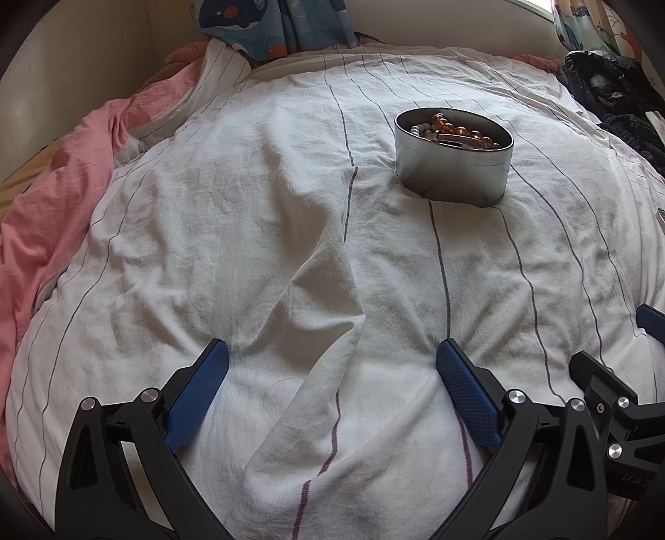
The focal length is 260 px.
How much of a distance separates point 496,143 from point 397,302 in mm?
171

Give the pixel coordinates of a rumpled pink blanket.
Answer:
(50,199)

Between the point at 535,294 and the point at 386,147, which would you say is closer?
the point at 535,294

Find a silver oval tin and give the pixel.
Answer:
(452, 165)

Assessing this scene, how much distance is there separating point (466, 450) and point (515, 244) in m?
0.124

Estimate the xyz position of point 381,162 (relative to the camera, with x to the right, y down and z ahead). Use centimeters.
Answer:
(4.2, -8.8, 19.1)

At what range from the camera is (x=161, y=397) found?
0.199 ft

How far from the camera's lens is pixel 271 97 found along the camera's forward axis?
423 millimetres

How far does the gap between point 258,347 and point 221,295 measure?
0.122ft

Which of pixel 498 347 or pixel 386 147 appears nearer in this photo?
pixel 498 347

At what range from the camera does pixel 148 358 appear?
10.2 cm

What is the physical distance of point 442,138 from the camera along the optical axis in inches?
6.24

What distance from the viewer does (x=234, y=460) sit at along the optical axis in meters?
0.071

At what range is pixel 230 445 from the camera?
0.075 m

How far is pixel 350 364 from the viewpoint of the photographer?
3.90 inches

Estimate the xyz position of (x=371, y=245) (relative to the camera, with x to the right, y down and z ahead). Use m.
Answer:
(0.022, -0.014, 0.137)

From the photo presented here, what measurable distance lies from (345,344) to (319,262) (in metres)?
0.036

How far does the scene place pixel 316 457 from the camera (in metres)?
0.070

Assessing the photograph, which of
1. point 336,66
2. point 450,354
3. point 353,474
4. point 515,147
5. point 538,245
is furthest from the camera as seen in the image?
point 336,66
